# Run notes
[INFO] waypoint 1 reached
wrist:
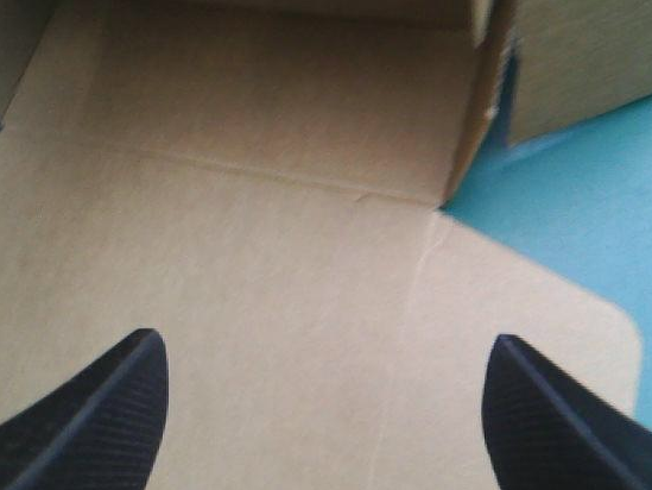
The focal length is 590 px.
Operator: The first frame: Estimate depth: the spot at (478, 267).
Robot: The camera is 27.6 centimetres from the spot at (478, 267).
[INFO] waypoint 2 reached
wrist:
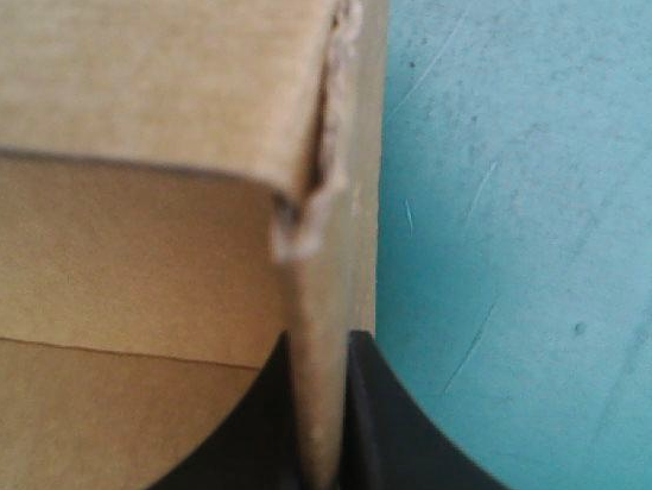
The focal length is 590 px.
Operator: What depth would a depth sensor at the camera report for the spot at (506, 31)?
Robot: The depth is 20.7 centimetres.
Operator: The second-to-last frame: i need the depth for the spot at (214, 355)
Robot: The camera is 29.3 centimetres from the spot at (214, 355).
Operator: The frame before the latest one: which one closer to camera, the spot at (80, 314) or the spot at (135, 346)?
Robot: The spot at (135, 346) is nearer.
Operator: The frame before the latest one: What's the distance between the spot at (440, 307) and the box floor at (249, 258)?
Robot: Looks like 9.8 centimetres.
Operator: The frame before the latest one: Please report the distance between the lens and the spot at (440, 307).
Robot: Its depth is about 27.5 centimetres.
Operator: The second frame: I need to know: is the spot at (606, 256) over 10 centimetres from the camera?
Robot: Yes.
